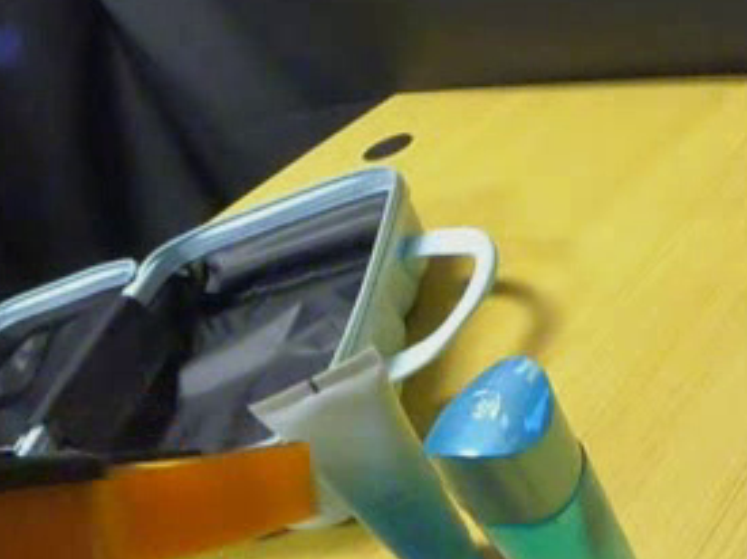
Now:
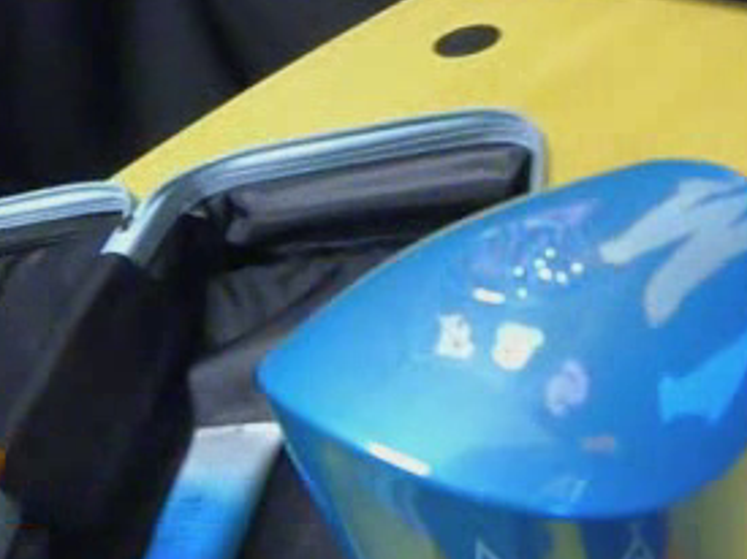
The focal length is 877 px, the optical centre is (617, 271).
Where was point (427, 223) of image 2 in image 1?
[347, 258]
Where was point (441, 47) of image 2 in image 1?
[369, 154]
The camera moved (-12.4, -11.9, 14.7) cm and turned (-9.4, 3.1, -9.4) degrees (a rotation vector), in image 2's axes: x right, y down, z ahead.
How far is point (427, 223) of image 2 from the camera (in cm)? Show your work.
Match in image 1: (347, 258)
Lens distortion: too large to triangulate
Depth by eye ≈ 45.2 cm
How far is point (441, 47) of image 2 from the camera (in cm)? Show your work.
Match in image 1: (369, 154)
Lens distortion: too large to triangulate
Depth by eye ≈ 69.8 cm
